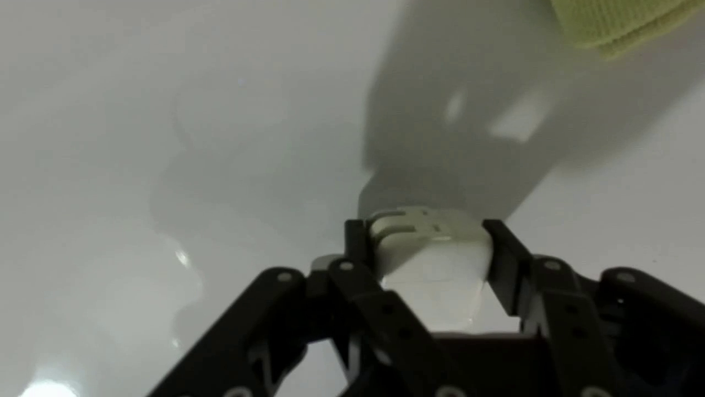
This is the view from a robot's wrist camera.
At what distance from the camera does the yellow-green cloth at (627, 22) appear? 15.2cm
What depth would a depth sensor at the camera report for the point at (586, 113)? 19.9cm
Would you say the point at (99, 28) sits under 40cm away from the camera? Write 1 for yes and 0 for no. 1
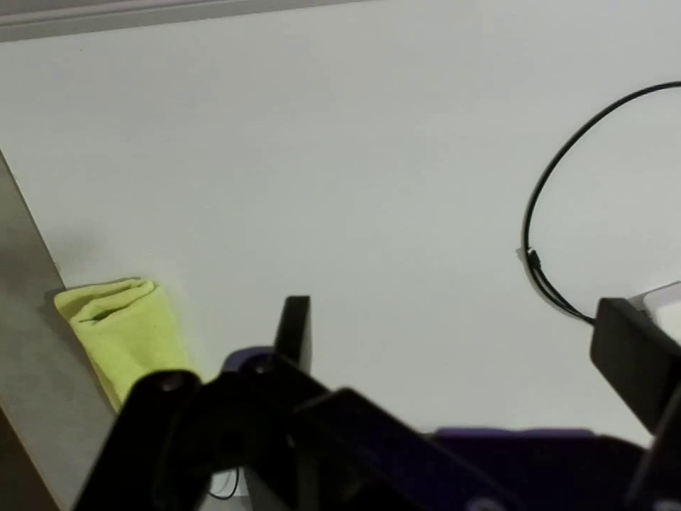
At what distance from the camera does the point at (3, 354) appear? 65.8cm
What depth would a depth sensor at the camera report for the point at (20, 155)? 50.5cm
Would you say the point at (25, 187) sits under 100cm away from the camera? Write 1 for yes and 0 for no. 1
